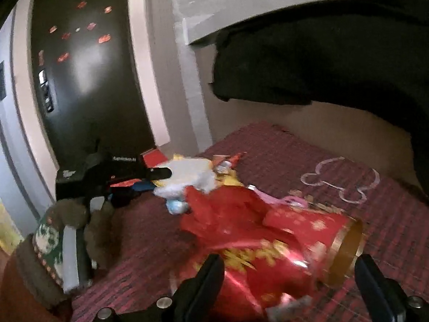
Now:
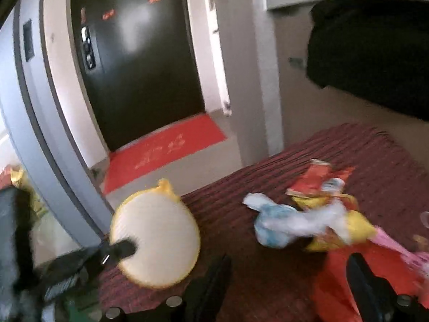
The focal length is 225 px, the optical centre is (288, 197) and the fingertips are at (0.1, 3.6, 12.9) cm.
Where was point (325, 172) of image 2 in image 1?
[220, 160]
